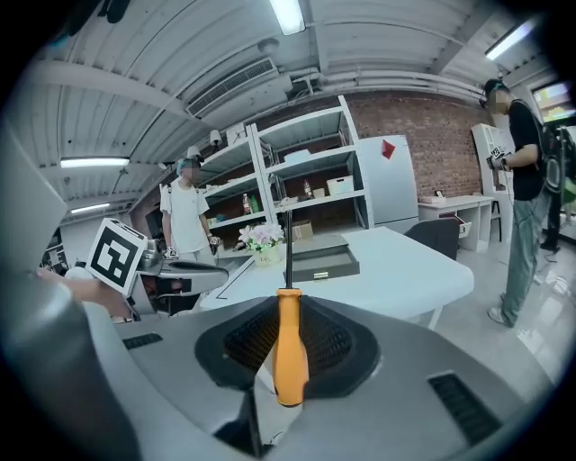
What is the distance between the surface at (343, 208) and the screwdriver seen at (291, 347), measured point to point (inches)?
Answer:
76.0 in
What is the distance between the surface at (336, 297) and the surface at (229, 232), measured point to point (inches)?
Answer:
89.1 in
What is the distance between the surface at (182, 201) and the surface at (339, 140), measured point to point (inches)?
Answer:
79.2 in
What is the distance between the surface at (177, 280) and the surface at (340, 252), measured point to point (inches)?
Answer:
20.9 in
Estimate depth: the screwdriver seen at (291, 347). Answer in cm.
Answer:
9.5 cm
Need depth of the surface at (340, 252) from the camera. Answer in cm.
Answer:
53.5 cm
